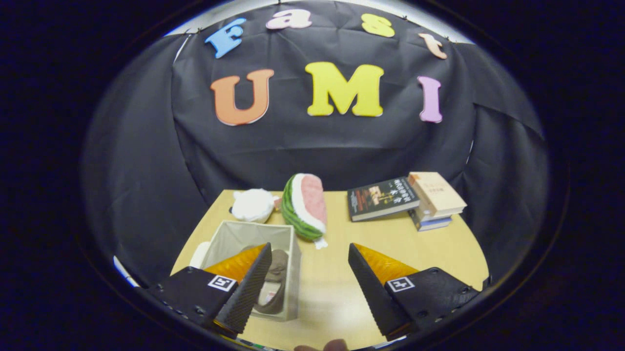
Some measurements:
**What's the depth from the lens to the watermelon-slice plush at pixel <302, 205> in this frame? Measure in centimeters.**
46.6 cm

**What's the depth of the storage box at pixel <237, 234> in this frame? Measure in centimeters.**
37.6 cm

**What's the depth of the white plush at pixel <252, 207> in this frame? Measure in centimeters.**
49.7 cm

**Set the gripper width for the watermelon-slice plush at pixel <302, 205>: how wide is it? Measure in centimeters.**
14.5 cm

